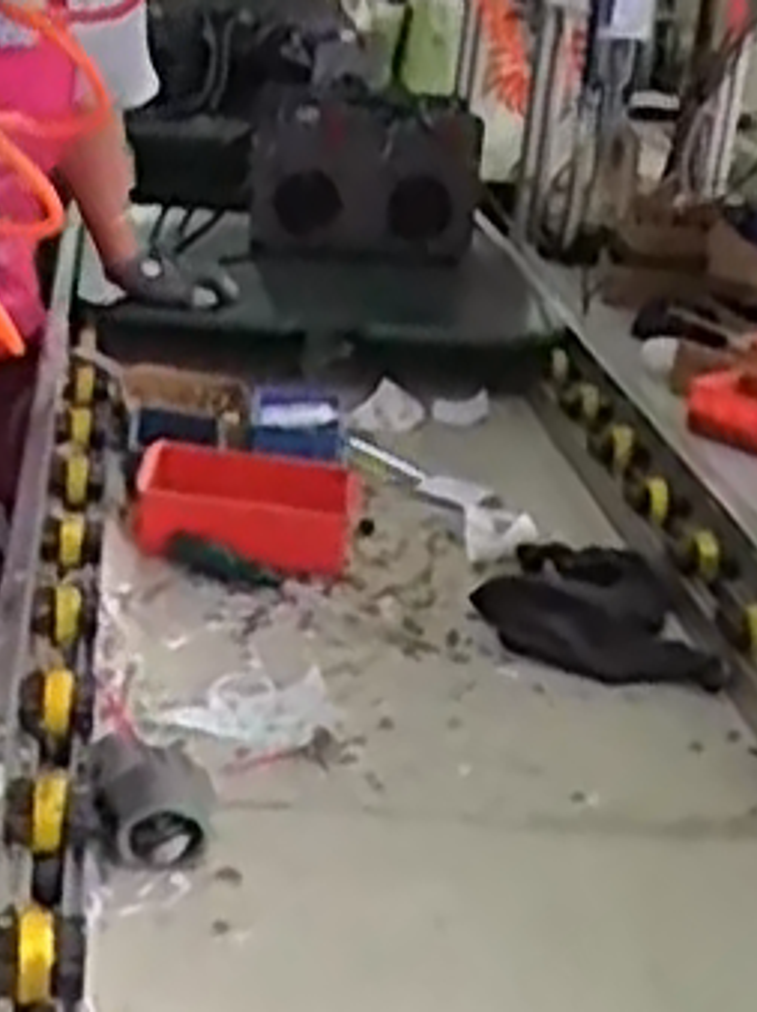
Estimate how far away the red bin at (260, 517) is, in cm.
162.7
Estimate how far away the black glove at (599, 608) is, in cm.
150.3
